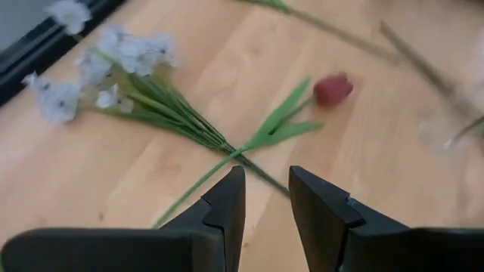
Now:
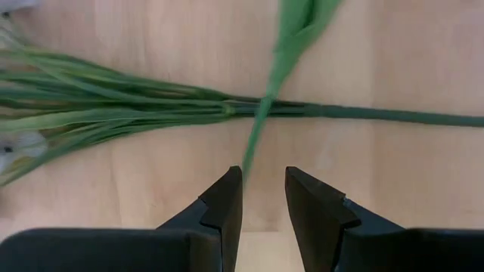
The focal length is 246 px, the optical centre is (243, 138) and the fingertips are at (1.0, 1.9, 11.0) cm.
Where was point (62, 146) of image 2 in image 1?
[137, 115]
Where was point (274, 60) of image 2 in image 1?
[251, 137]
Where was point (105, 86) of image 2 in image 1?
[179, 103]
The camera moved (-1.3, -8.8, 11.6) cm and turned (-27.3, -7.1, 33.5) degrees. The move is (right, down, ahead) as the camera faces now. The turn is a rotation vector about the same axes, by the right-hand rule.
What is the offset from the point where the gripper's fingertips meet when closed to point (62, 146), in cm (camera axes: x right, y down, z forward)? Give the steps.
Match in image 1: (137, 115)
Lens distortion: small
Without the rotation = (137, 115) rotated by (27.3, 7.1, -33.5) degrees = (132, 56)
Parallax in y = 56 - 146 = -90 px
Pixels from centre = 56 - 138 = -82 px
Depth = (focal length · move down - pixels from centre · move ahead) / parallax = (246 · (-8.8) - (-82) · 11.6) / (-90) = (-2164.8 - (-951.2)) / (-90) = -1213.6 / (-90) = 13.5 cm
Right of the camera = (x - centre x) · depth / focal length = (62 - 243) · 13.5 / 246 = -9.9 cm
Down from the camera = (y - centre y) · depth / focal length = (146 - 138) · 13.5 / 246 = 0.4 cm
From the fingertips = (right, down, depth) - fingertips = (-9.9, 0.4, 13.5) - (1.0, 1.9, 11.0) = (-10.9, -1.5, 2.5) cm
Between the fingers? no
